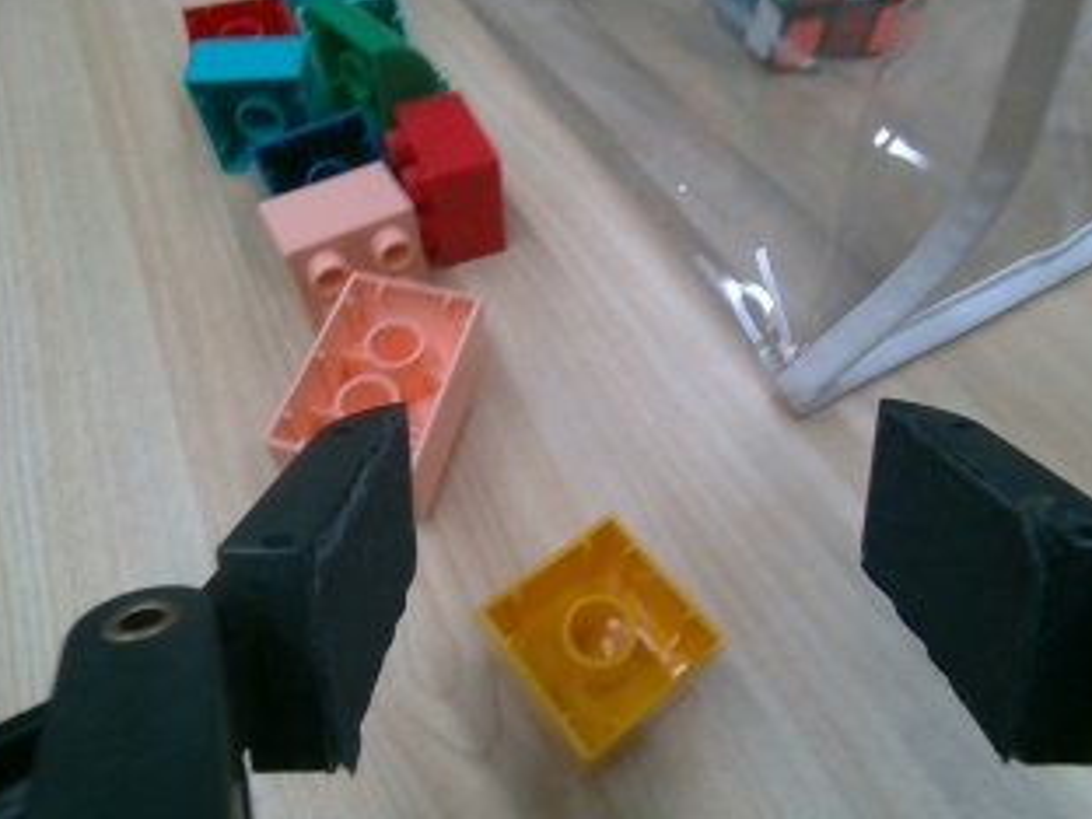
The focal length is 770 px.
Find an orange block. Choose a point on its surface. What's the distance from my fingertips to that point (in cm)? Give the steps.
Where the fingertips would meet: at (636, 443), depth ≈ 11.2 cm
Orange block: at (400, 341), depth ≈ 17.3 cm
Ahead = object depth − fingertip depth = 17.3 − 11.2 = 6.1 cm
Right of the fingertips ≈ -4.9 cm
Down from the fingertips ≈ -2.0 cm
Total distance = √(ahead² + right² + down²) = √(6.1² + (-4.9)² + (-2.0)²) = 8.1 cm
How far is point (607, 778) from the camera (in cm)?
14.1
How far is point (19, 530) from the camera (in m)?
0.164
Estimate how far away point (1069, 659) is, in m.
0.069
